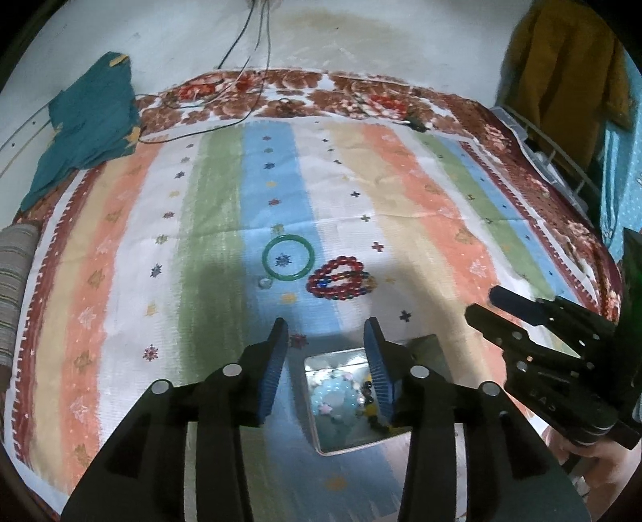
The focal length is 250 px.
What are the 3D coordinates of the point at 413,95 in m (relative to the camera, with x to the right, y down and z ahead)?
(0.360, -0.694, 0.791)

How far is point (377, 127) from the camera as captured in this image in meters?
0.64

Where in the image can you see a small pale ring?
(265, 283)

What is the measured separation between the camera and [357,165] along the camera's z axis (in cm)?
49.8

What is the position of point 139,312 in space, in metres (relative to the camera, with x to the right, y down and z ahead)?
(-0.244, 0.063, 0.253)

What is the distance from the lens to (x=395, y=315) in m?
0.31

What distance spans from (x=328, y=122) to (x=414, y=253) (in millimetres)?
472

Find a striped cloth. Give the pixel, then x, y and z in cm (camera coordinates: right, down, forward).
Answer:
(401, 189), at (15.5, -15.3, 46.8)

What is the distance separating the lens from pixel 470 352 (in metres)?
0.29

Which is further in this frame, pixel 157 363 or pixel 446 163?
pixel 446 163

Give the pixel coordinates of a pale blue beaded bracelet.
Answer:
(335, 398)

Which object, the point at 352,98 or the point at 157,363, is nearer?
the point at 157,363

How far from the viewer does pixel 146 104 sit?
0.55 m

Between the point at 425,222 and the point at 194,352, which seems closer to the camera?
the point at 194,352

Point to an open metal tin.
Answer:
(321, 438)

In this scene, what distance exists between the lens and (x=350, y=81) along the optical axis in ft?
2.38

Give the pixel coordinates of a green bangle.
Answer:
[288, 257]

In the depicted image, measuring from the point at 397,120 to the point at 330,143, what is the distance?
34.0 cm

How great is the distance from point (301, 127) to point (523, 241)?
0.64m

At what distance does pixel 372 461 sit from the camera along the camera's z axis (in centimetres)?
19.3

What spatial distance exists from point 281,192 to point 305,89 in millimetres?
555

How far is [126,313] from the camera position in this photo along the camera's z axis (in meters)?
0.25
